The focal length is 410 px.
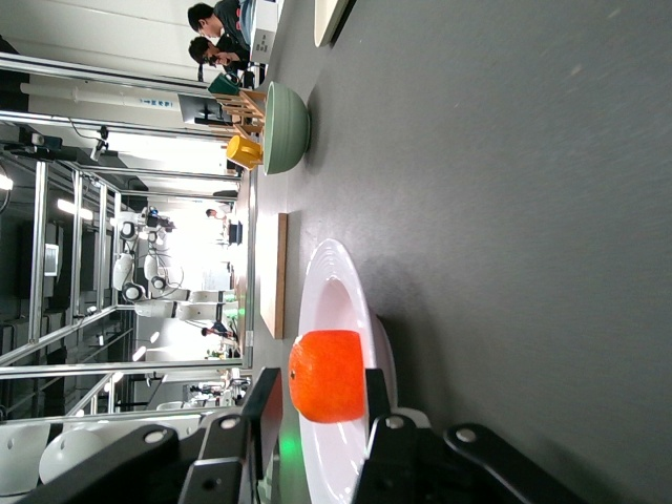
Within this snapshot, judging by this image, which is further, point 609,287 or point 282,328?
point 282,328

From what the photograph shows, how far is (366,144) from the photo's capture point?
1.118ft

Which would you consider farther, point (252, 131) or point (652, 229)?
point (252, 131)

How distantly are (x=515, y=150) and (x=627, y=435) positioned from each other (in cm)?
10.7

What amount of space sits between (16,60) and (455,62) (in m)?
1.608

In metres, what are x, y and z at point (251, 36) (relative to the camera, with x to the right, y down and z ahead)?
(-0.280, -0.692, 1.285)

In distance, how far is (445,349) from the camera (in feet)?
0.684

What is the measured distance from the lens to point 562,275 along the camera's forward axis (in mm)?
139

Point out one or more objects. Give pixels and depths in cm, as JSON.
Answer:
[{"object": "orange", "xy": [327, 375], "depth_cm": 26.8}]

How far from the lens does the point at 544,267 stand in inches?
5.79

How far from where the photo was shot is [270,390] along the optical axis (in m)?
0.145

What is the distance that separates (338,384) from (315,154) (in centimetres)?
34.9

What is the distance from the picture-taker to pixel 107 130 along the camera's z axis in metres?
1.961

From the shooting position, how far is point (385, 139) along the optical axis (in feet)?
0.982

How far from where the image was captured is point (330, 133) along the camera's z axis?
465mm

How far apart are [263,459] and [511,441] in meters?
0.097

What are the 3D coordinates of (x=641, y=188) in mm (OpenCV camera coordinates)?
(85, -18, 114)
